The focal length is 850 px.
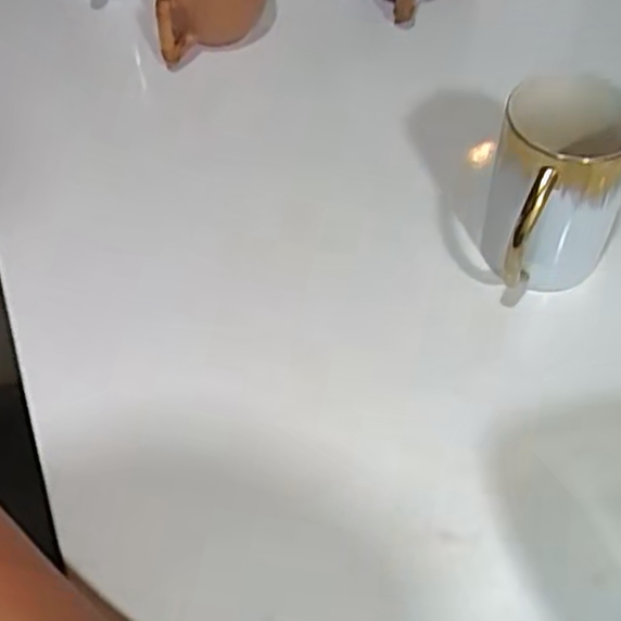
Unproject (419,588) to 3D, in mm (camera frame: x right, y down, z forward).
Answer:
(51, 130, 391)

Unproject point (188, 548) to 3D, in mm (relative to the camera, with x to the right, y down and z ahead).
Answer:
(-58, 114, 403)

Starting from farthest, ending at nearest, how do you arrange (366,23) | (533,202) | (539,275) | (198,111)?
(198,111), (366,23), (539,275), (533,202)

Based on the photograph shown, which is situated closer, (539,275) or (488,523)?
(488,523)

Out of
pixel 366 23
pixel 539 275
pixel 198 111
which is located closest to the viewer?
pixel 539 275

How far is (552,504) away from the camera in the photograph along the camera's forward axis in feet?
1.355

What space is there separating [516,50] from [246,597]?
0.475 m

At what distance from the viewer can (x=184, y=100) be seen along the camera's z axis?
0.750 metres

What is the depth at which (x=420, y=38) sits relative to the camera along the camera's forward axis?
0.675m

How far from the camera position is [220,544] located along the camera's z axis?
0.403m

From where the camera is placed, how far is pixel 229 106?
2.414 feet

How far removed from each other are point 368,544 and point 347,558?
0.012 m

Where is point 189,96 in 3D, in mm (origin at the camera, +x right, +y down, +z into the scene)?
(-106, -187, 746)

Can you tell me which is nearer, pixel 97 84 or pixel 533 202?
pixel 533 202

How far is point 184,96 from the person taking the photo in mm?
748

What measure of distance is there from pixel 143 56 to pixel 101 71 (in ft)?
0.237

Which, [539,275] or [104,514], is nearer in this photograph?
[104,514]

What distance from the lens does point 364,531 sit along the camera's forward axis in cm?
40.5

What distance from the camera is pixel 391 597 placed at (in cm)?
38.9

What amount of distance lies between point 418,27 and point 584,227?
0.288 meters

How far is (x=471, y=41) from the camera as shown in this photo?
0.672 meters

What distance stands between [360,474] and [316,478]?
0.90 inches

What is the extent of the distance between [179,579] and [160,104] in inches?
19.22
